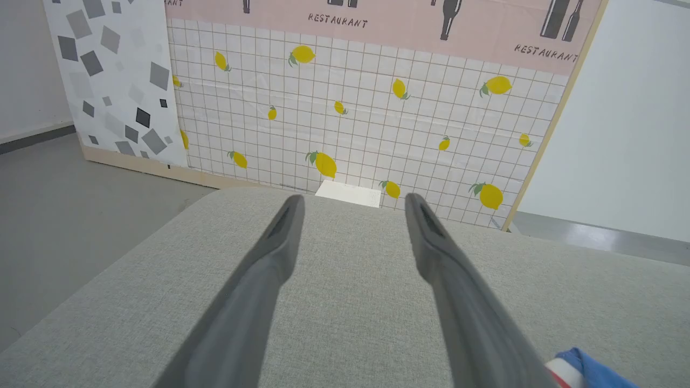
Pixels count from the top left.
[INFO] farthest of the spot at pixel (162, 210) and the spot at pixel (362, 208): the spot at pixel (162, 210)
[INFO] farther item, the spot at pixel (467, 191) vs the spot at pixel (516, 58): the spot at pixel (467, 191)
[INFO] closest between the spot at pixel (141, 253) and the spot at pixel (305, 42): the spot at pixel (141, 253)
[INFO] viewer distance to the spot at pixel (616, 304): 0.299 m
